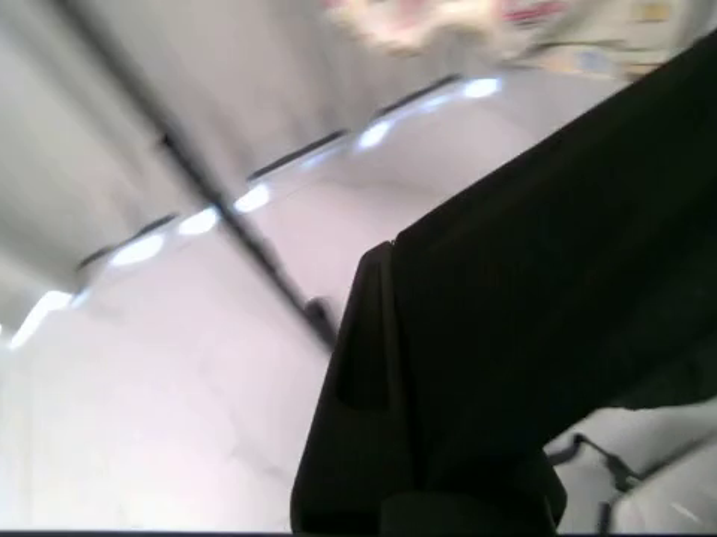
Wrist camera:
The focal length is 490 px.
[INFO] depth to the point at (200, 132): 131 cm
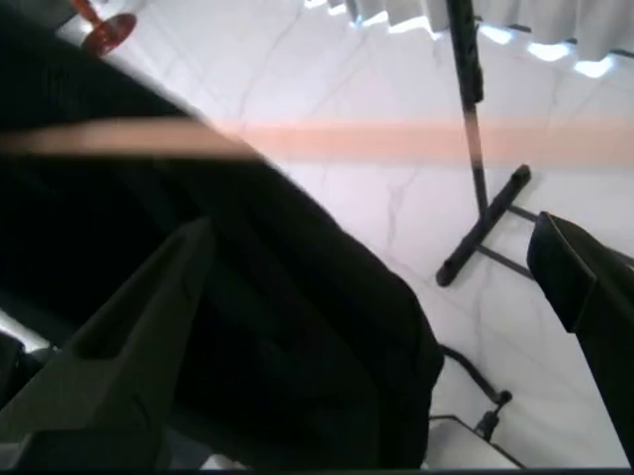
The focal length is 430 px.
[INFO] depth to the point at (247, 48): 206 cm
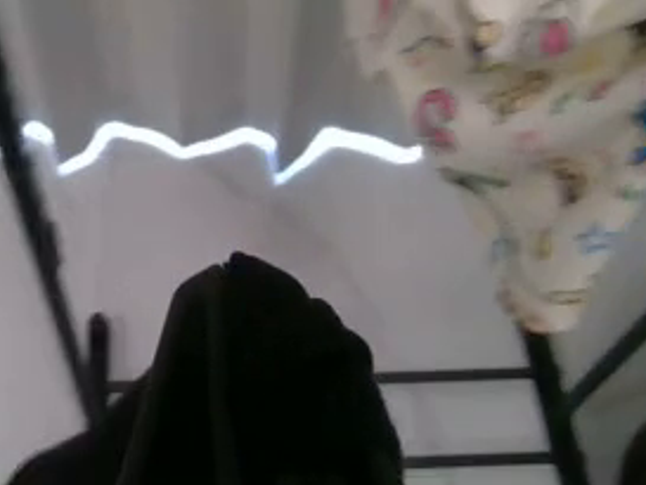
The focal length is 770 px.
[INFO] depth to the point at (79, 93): 149 cm
